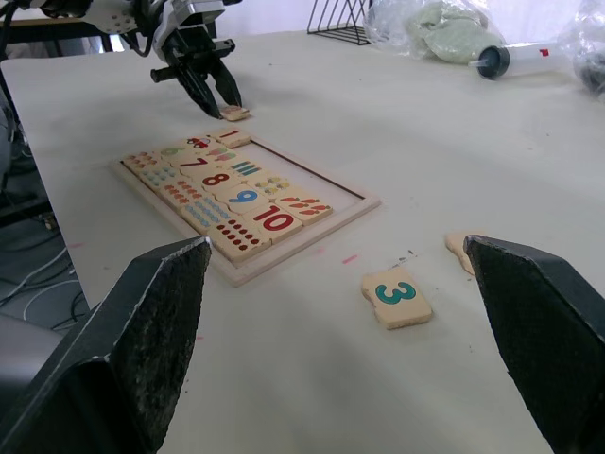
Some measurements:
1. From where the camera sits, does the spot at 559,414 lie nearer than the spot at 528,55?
yep
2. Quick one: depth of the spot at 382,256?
22.6 cm
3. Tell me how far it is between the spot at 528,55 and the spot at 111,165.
57.3 cm
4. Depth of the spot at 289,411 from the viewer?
14.8 cm
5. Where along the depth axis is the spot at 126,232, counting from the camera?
24.6 cm
